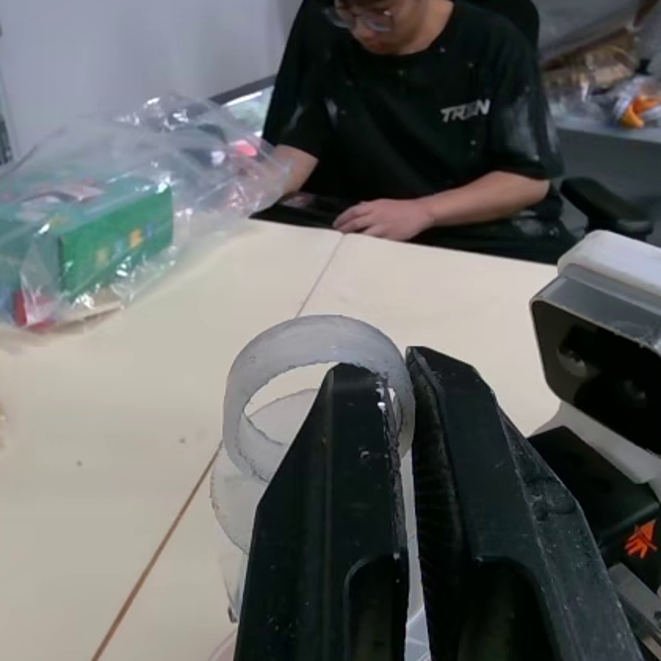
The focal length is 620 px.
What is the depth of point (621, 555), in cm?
15.4
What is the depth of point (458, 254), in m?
0.69
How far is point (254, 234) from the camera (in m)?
0.68
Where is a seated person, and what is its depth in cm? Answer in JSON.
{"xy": [411, 102], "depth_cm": 104.0}
